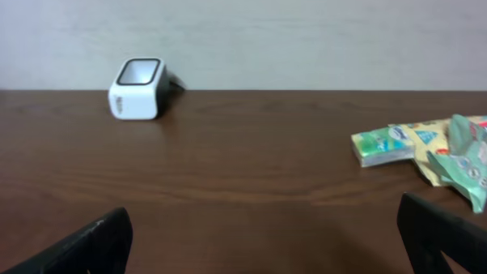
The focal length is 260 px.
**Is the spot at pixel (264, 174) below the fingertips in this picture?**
no

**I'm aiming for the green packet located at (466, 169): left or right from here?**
right

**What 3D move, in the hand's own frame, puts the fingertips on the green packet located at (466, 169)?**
right by 0.255 m, down by 0.106 m, forward by 0.198 m

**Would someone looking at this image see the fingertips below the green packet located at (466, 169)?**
yes

